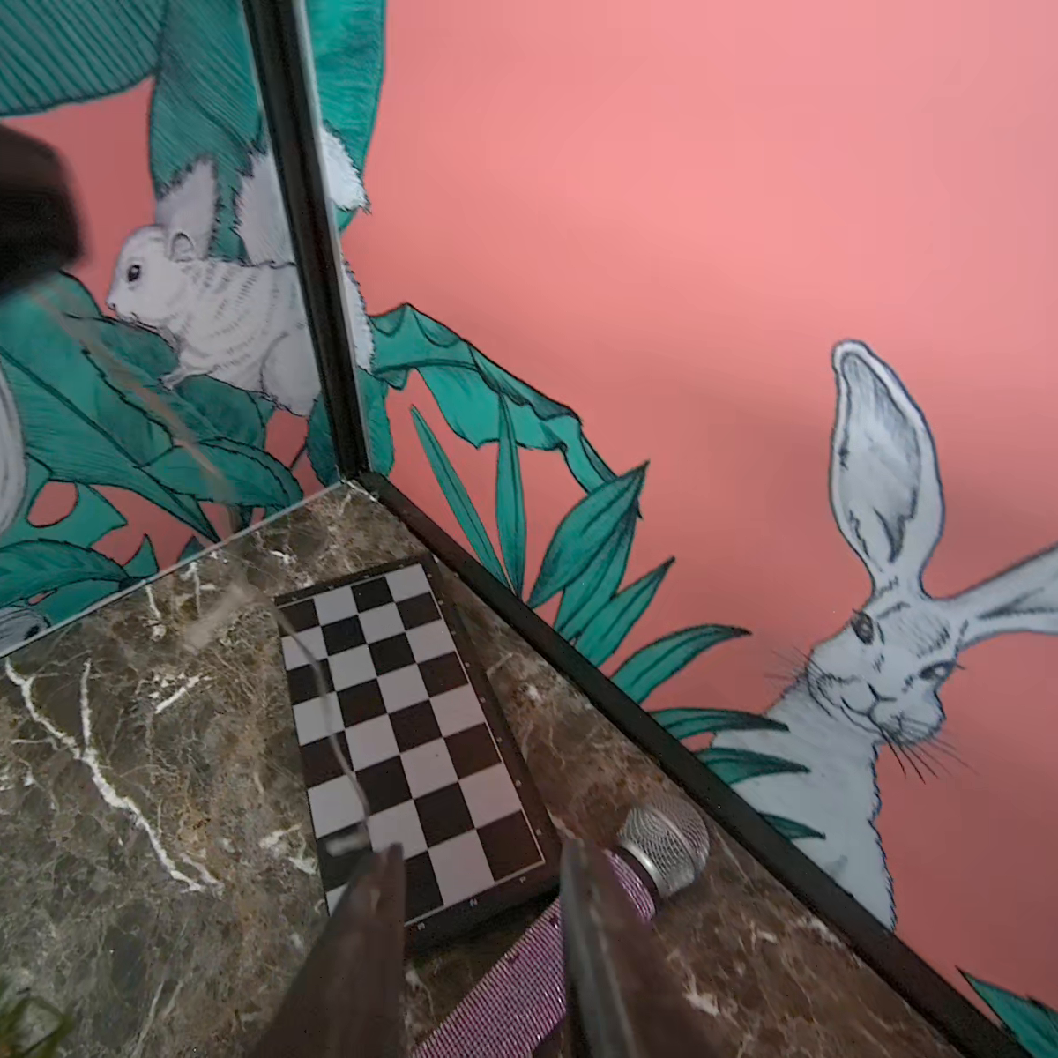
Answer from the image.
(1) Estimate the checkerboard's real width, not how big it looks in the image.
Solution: 13.9 centimetres.
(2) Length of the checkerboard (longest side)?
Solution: 27.0 centimetres.
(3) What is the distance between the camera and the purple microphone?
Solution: 30.7 centimetres.
